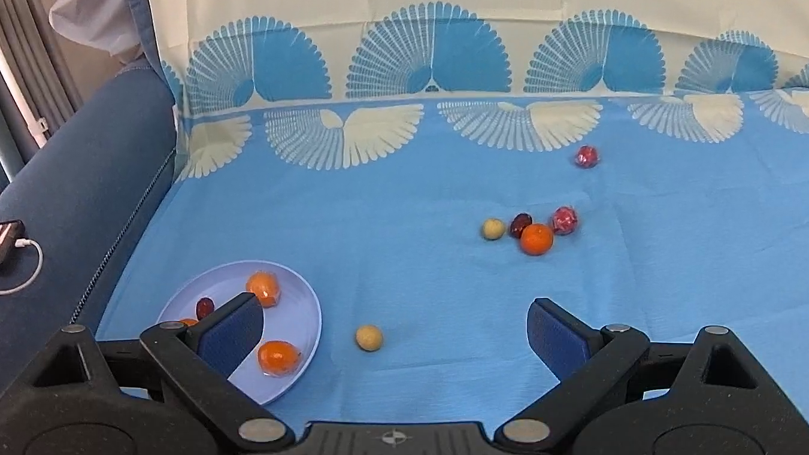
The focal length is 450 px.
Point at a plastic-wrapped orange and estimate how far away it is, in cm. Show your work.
Position in the image: (261, 279)
Edge pixels: (252, 274), (278, 301)
Apparent size = √((278 − 252)² + (301 − 274)²) = 37 px
Physical size ≈ 4.2 cm
Depth = focal length × physical size / apparent size = 450 × 4.2 / 37 = 51.1 cm
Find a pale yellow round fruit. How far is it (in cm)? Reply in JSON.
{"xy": [367, 336], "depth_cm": 42.8}
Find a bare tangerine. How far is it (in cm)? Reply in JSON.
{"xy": [537, 236], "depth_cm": 49.0}
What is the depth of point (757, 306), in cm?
37.7
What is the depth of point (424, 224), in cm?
56.4
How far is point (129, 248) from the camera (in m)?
0.570
